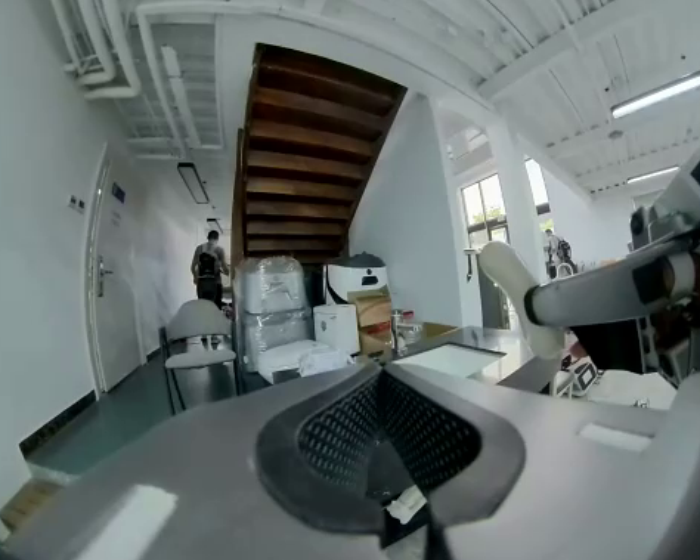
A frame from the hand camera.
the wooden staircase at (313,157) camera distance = 2.0 metres
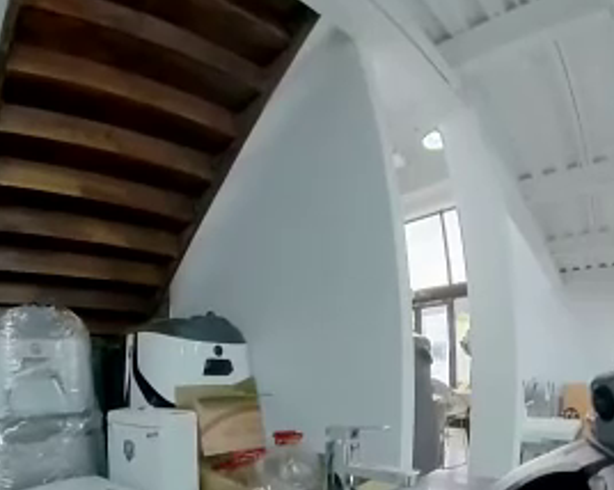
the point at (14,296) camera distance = 1.7 metres
